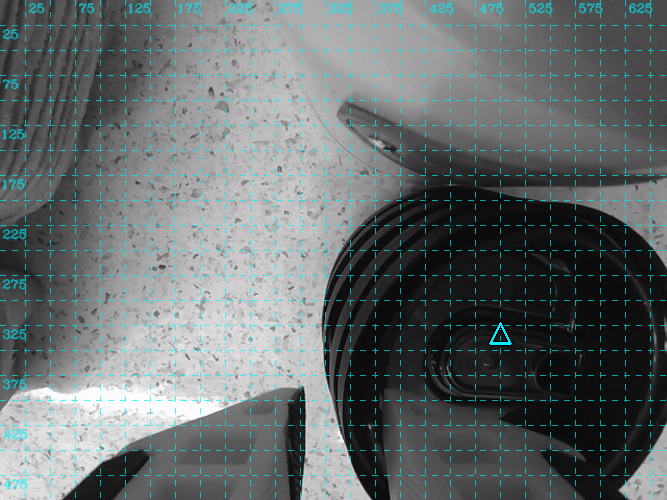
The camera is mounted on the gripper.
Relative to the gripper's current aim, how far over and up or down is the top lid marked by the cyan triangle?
Right 4.3 centimeters, then up 0.5 centimeters
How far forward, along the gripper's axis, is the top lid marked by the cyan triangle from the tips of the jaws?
2.1 centimeters
